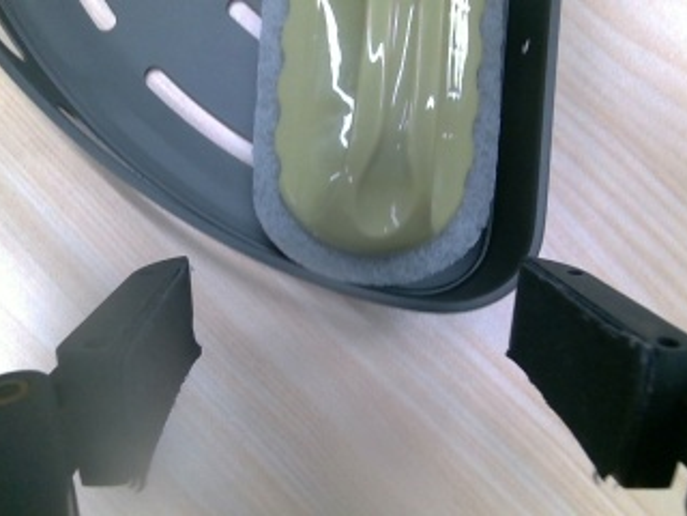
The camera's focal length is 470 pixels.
est. distance the surface at 282,151 to the surface at 580,491: 17.1 cm
the surface at 74,420 camera range: 6.5 cm
measured depth of the surface at 282,151: 14.2 cm
